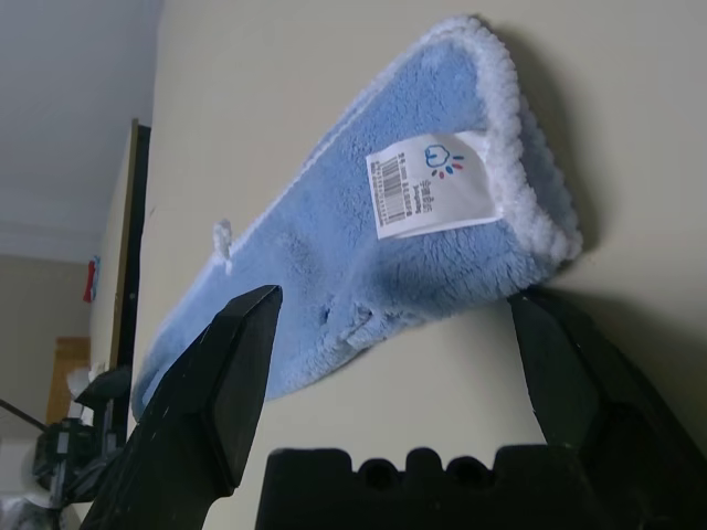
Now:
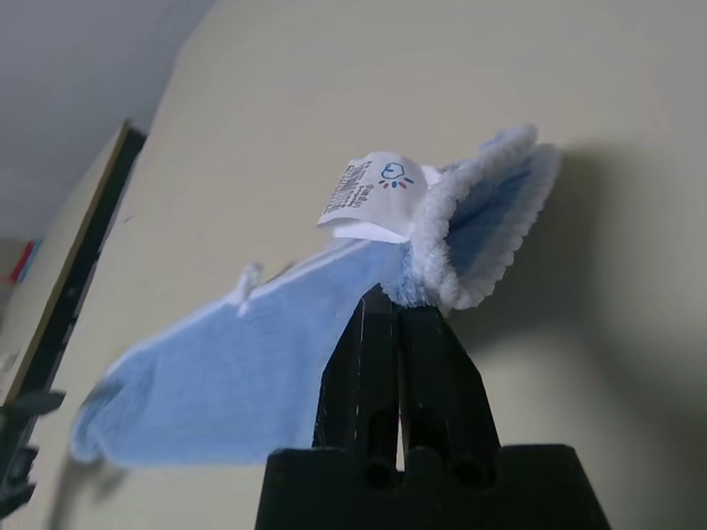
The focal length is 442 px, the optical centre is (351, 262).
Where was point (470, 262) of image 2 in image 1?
moved
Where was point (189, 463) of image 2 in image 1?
hidden
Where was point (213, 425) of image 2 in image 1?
hidden
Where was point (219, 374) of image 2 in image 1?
hidden
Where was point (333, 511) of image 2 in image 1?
on the gripper
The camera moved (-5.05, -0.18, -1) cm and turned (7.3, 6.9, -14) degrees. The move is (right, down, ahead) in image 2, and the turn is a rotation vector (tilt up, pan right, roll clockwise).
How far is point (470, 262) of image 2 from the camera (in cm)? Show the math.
Same point in image 1: it moved, so can't triangulate
Estimated depth ≈ 13.0 cm
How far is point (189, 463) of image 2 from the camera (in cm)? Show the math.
Same point in image 1: hidden, so can't triangulate
Estimated depth ≈ 24.4 cm
